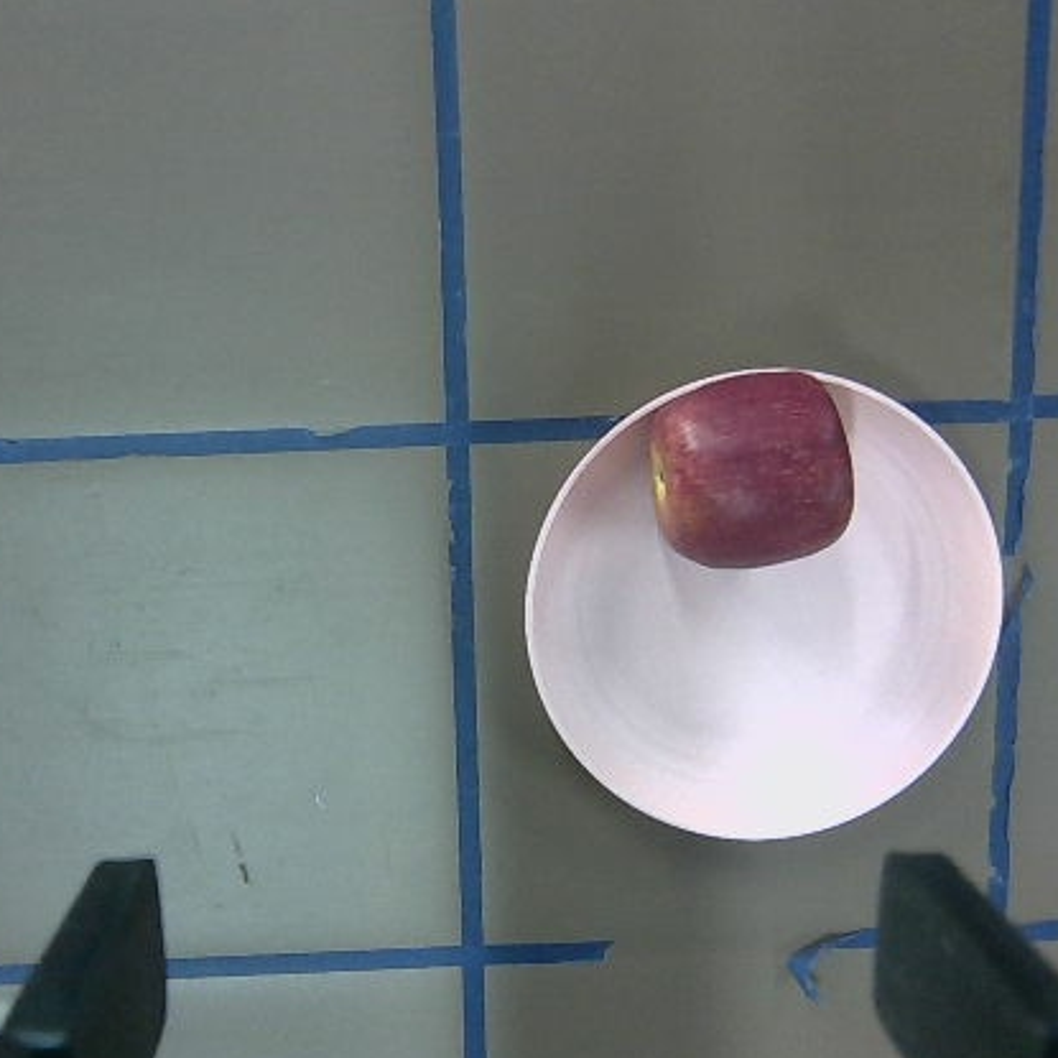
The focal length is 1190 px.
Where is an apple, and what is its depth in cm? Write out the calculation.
Pixel: (748, 449)
Opposite edges: (654, 487), (850, 454)
Apparent span = √((850 − 654)² + (487 − 454)²) = 199 px
True span ≈ 7.1 cm
Distance = focal length × true span ÷ apparent span = 1190 × 7.1 ÷ 199 = 42.5 cm
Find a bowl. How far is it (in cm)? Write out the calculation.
Pixel: (743, 702)
Opposite edges: (526, 605), (1000, 605)
Apparent span = 1000 − 526 = 474 px
True span ≈ 19.7 cm
Distance = focal length × true span ÷ apparent span = 1190 × 19.7 ÷ 474 = 49.5 cm
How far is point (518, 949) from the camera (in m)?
0.546
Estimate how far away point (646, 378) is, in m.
0.504
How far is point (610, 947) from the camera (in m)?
0.546
